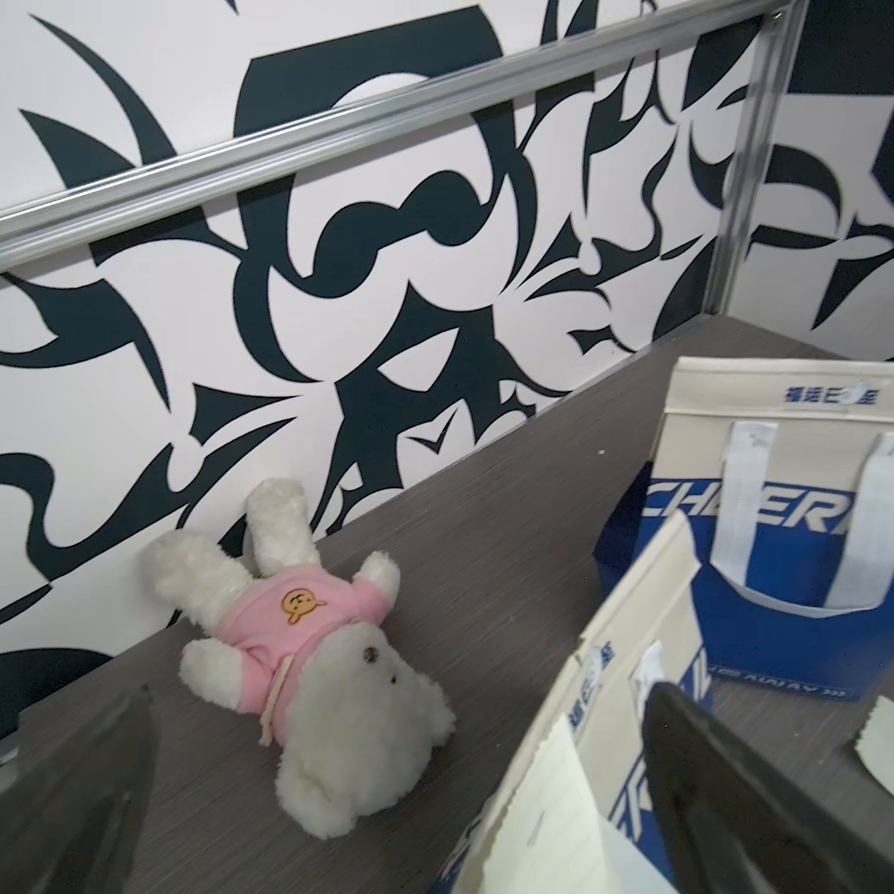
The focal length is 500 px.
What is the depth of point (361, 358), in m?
0.560
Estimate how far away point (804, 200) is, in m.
0.728
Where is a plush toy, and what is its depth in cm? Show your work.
Location: (299, 659)
Edge pixels: (220, 705), (394, 600)
Size in the image = √((394 - 220)² + (705 - 600)²) = 203 px
True size ≈ 17.2 cm
Depth = focal length × true size / size in the image = 500 × 17.2 / 203 = 42.4 cm
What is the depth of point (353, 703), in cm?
35.8
